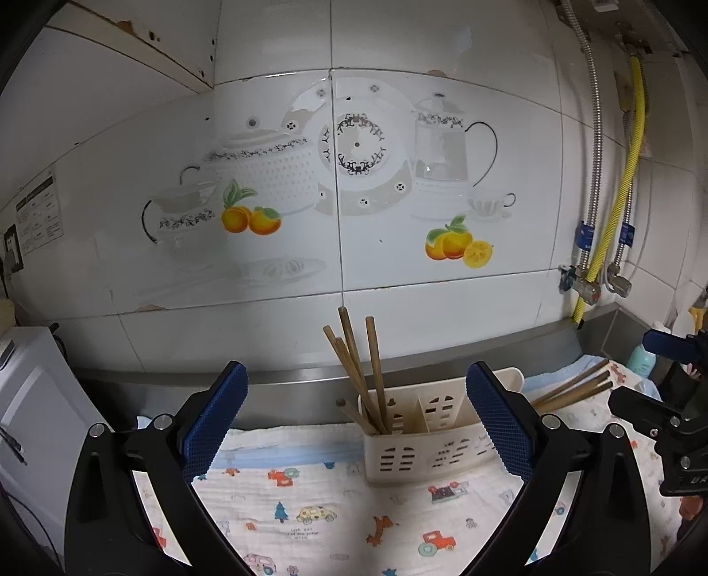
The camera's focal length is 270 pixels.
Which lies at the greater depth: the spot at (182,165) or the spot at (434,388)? The spot at (434,388)
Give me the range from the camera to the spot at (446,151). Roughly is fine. 267 mm
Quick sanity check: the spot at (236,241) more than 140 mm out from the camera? Yes
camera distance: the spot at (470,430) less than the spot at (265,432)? Yes
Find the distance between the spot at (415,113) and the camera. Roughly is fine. 244 mm
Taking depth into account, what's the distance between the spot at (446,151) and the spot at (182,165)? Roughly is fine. 290 mm
